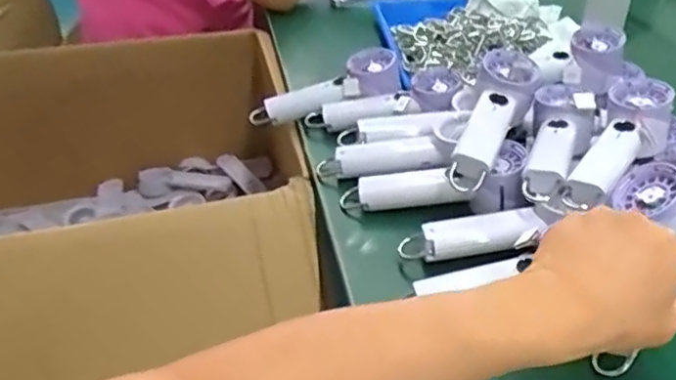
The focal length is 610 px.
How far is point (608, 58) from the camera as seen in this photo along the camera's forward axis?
2.341ft

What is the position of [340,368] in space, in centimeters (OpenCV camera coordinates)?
(0.2, 10.4, 35.1)

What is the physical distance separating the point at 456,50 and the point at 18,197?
1.037m

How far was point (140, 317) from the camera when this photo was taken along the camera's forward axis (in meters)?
0.773

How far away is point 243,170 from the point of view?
47.18 inches

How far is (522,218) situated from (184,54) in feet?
2.416

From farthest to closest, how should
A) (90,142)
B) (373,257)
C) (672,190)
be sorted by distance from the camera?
(90,142), (373,257), (672,190)

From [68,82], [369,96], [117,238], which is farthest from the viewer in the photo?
[68,82]

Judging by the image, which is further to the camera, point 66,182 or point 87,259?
point 66,182

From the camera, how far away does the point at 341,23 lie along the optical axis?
3.780 feet

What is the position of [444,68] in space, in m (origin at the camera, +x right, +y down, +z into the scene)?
(0.143, -0.160, 0.814)

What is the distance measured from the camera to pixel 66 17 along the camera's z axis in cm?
268.6

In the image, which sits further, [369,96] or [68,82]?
[68,82]

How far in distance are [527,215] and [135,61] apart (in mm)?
770

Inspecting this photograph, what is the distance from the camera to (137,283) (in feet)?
2.440

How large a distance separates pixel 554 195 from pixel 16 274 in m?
0.562

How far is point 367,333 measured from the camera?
360 millimetres

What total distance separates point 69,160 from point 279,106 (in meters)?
0.735

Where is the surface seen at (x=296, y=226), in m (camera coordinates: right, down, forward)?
(-0.044, 0.041, 0.688)

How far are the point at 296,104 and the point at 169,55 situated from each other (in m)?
0.397

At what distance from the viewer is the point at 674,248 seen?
1.223 feet

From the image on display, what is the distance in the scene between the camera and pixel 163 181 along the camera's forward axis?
117.2 cm

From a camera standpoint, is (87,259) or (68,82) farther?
(68,82)
